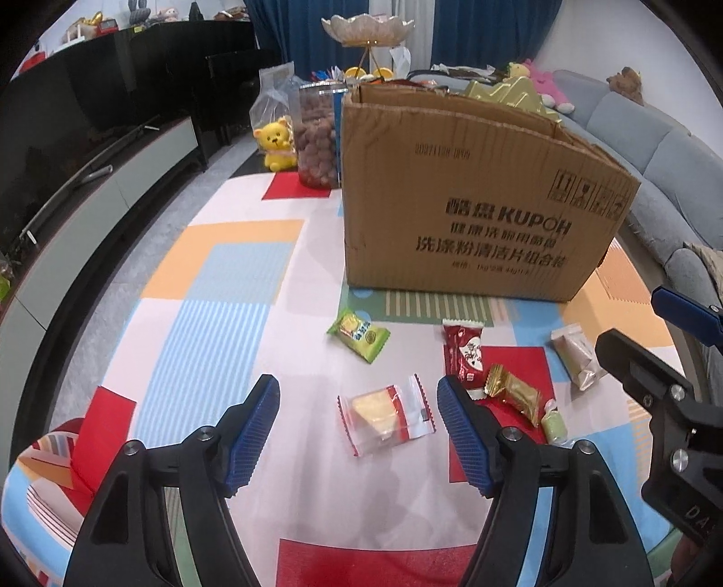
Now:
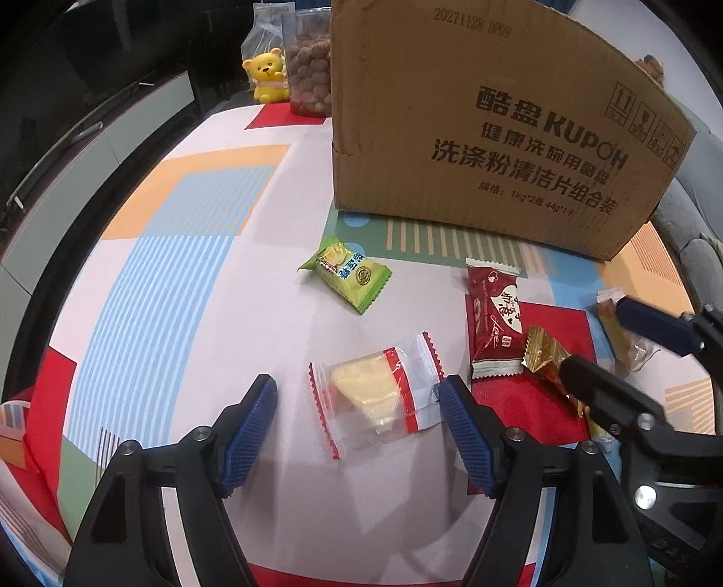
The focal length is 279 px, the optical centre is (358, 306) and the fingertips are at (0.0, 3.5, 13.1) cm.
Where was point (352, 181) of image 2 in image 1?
[359, 267]
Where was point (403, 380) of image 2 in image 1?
[399, 406]
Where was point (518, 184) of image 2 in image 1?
[481, 259]
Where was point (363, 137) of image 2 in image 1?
[367, 237]
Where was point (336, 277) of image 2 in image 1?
[352, 339]
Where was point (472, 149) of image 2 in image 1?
[444, 241]
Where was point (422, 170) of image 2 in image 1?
[409, 257]
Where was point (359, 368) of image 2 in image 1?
[370, 398]
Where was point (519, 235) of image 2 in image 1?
[488, 293]
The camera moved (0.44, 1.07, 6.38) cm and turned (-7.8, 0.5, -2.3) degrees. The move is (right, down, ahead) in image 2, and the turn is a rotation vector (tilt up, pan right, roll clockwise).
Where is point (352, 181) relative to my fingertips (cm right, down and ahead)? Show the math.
In image 1: (359, 267)
Lens distortion: too large to triangulate
Depth by eye ≈ 14.6 cm
Right of the camera ≈ -0.3 cm
Down from the camera ≈ -7.1 cm
From the fingertips = (right, down, depth) − fingertips = (-0.3, -7.1, 14.6) − (0.0, 3.5, 13.1) = (-0.3, -10.6, 1.5) cm
Would the fingertips close on that exact spot? no
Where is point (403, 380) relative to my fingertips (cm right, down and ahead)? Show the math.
In image 1: (399, 406)
Lens distortion: too large to triangulate
Depth by eye ≈ 11.1 cm
Right of the camera = (x − centre x) × depth / focal length = (403 − 358) × 11.1 / 279 = 1.8 cm
Down from the camera = (y − centre y) × depth / focal length = (380 − 306) × 11.1 / 279 = 2.9 cm
From the fingertips = (right, down, depth) − fingertips = (1.8, 2.9, 11.1) − (0.0, 3.5, 13.1) = (1.8, -0.6, -2.0) cm
Would the fingertips close on that exact spot? yes
